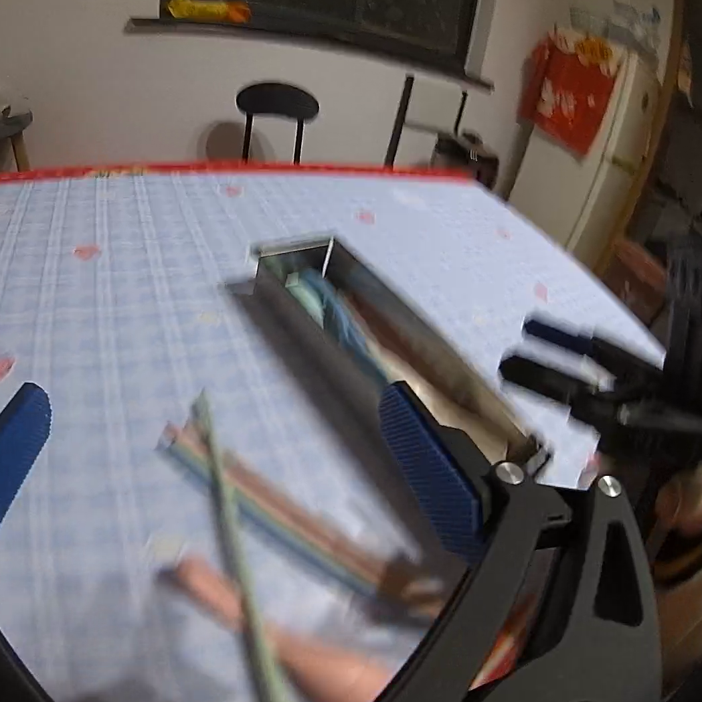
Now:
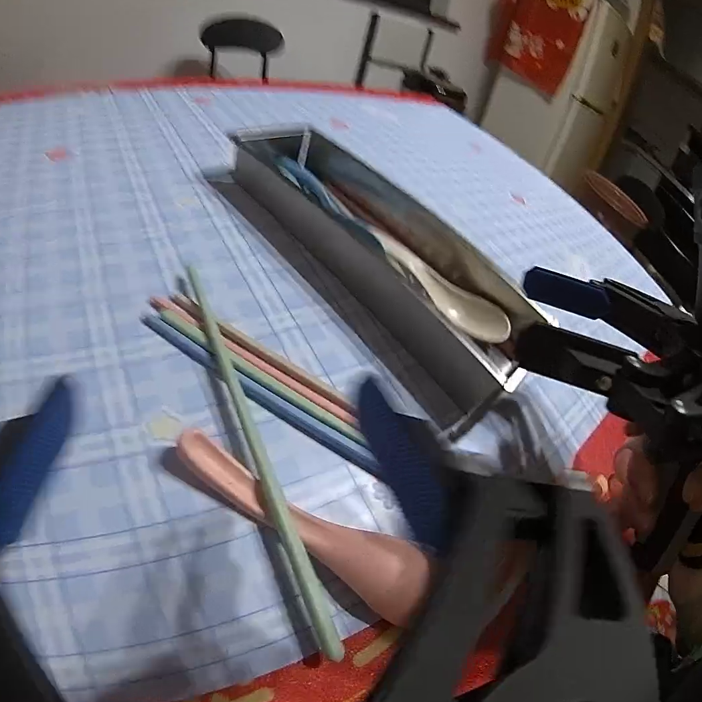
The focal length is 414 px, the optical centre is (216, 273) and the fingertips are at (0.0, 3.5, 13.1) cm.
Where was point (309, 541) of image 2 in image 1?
[280, 650]
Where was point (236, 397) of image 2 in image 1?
[232, 526]
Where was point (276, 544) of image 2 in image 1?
[250, 650]
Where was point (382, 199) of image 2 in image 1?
[397, 316]
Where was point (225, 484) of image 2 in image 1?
[214, 601]
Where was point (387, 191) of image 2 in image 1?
[402, 310]
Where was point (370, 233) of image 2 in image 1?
[376, 366]
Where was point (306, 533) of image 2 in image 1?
[278, 643]
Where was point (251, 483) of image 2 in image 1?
[236, 600]
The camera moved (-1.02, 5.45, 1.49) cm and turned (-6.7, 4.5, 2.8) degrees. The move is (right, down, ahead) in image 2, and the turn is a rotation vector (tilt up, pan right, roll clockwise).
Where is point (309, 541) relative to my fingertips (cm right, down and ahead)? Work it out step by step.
In image 1: (280, 650)
Lens distortion: too large to triangulate
Depth ≈ 14.3 cm
Right of the camera ≈ 3.9 cm
Down from the camera ≈ 11.1 cm
From the fingertips = (right, down, depth) − fingertips = (3.9, 11.1, 14.3) − (0.0, 3.5, 13.1) = (3.9, 7.6, 1.2) cm
Would closing now pinch that exact spot? no
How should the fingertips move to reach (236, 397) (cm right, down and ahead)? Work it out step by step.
In image 1: (232, 526)
Lens distortion: too large to triangulate
Depth ≈ 19.6 cm
Right of the camera = (x − centre x) × depth ÷ focal length = (236 − 216) × 19.6 ÷ 414 = 0.9 cm
Down from the camera = (y − centre y) × depth ÷ focal length = (397 − 273) × 19.6 ÷ 414 = 5.9 cm
From the fingertips = (right, down, depth) − fingertips = (0.9, 5.9, 19.6) − (0.0, 3.5, 13.1) = (0.9, 2.4, 6.5) cm
Would closing now pinch that exact spot? no
